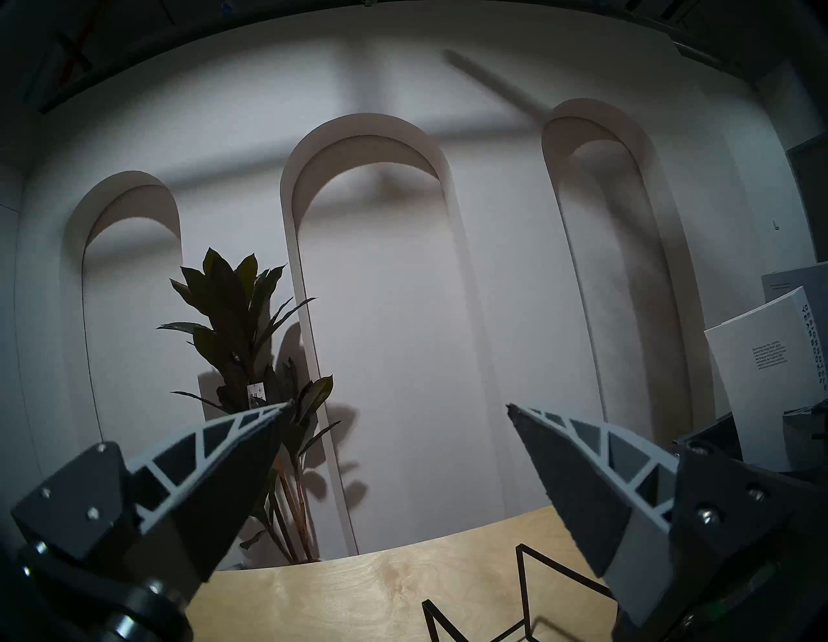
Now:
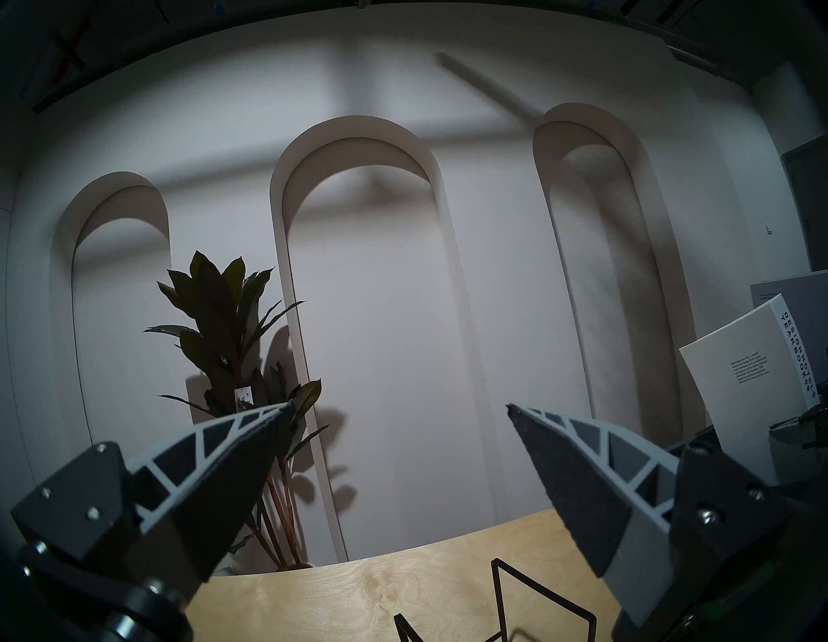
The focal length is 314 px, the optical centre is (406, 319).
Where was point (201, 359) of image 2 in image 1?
[214, 355]
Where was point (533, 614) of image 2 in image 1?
[553, 603]
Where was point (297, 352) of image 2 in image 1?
[308, 348]
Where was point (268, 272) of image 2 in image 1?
[280, 269]
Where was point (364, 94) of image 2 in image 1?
[372, 92]
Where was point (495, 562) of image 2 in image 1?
[519, 547]
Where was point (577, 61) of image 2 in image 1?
[584, 57]
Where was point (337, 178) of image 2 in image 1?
[347, 175]
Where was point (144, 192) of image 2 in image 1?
[154, 191]
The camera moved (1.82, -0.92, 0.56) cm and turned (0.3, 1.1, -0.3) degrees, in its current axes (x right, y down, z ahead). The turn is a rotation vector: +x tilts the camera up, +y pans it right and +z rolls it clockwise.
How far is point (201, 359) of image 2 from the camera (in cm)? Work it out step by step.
Same point in image 1: (214, 355)
Lens distortion: too large to triangulate
Depth ≈ 104.1 cm
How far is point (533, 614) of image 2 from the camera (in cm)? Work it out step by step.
Same point in image 1: (553, 603)
Lens distortion: too large to triangulate
Depth ≈ 31.6 cm
